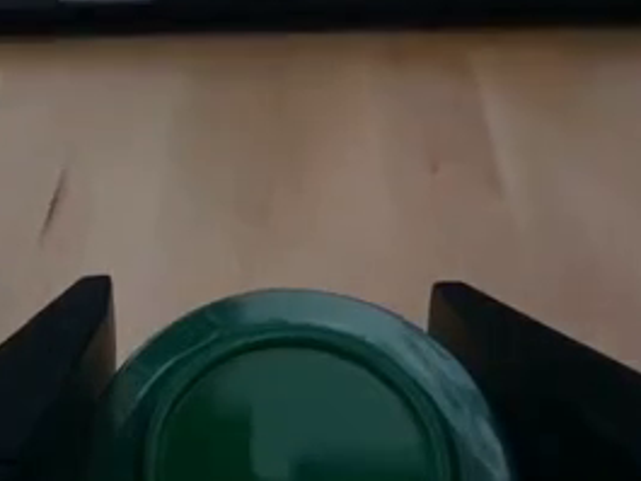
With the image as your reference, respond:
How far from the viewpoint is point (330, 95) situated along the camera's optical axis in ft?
1.12

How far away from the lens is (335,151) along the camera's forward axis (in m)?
0.32

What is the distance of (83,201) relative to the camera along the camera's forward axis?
0.30 metres

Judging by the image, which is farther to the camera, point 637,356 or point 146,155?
point 146,155

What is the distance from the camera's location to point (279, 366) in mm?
80

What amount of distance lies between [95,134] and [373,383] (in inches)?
10.63

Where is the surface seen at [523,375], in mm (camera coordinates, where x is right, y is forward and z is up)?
(20, 82, -13)

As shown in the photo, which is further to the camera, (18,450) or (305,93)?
(305,93)

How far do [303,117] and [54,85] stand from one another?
0.383ft

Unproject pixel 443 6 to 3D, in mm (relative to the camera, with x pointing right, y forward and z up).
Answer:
(56, 366, 109)

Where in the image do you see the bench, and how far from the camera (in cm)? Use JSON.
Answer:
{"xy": [235, 177], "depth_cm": 30.7}

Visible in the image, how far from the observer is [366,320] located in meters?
0.09

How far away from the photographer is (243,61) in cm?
35.8

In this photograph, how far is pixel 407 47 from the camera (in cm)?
36.4

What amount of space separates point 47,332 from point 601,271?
0.23 metres

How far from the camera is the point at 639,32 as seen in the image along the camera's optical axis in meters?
0.37

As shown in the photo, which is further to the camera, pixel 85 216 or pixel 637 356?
pixel 85 216
